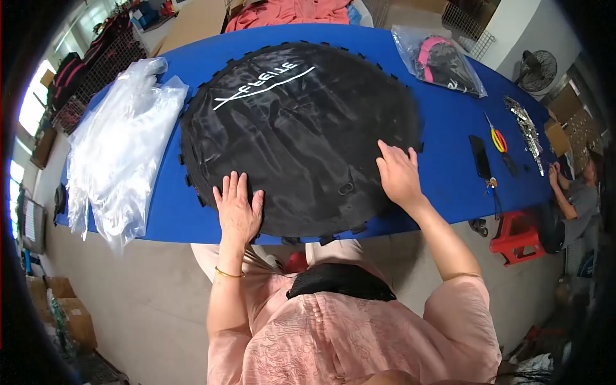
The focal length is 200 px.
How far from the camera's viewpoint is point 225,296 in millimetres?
323

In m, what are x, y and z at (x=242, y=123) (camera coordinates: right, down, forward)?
(-0.211, -0.196, 0.526)

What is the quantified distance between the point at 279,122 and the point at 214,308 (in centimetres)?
49.4

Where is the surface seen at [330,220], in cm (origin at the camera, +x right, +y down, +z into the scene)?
(3.3, 6.6, 44.2)

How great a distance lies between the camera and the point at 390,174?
16.28 inches

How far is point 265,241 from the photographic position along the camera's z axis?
42.2cm

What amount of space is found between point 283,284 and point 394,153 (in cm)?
45.6

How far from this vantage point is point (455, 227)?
1161mm

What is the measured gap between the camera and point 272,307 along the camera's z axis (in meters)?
0.439

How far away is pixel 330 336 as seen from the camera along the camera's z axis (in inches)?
8.70

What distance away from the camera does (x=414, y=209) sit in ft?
1.248

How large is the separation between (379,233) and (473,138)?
1.729 feet

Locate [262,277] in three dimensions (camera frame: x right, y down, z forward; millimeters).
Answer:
(-151, 248, 513)

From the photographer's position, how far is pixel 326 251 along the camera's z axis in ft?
1.927

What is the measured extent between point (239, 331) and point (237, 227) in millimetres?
221

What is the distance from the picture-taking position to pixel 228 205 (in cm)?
40.2
